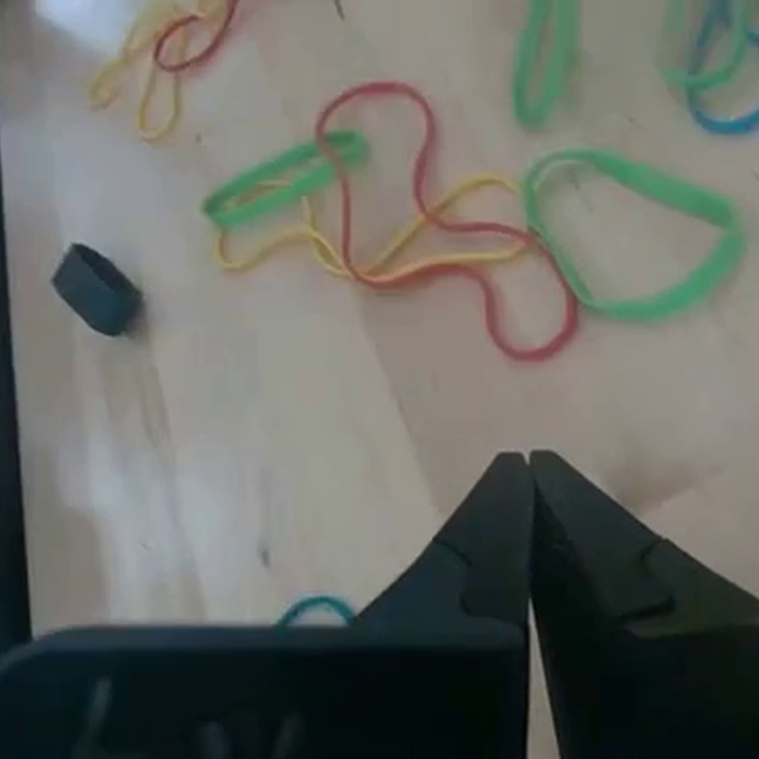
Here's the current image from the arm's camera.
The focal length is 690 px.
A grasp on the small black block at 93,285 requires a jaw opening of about 2.5 centimeters.
